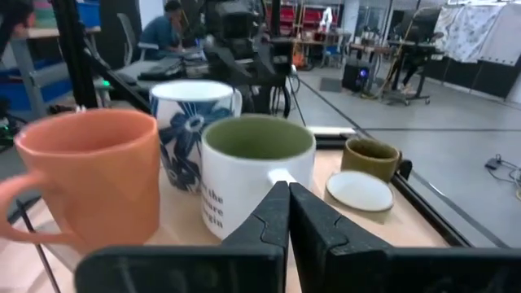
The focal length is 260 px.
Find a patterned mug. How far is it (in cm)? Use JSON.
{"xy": [190, 102], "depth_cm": 22.7}
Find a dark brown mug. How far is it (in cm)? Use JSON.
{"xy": [378, 162], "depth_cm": 48.0}
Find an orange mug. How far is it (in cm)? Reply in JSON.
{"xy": [112, 206], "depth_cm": 18.0}
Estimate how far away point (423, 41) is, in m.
4.341
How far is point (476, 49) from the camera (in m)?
4.445
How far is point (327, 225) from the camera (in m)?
0.068
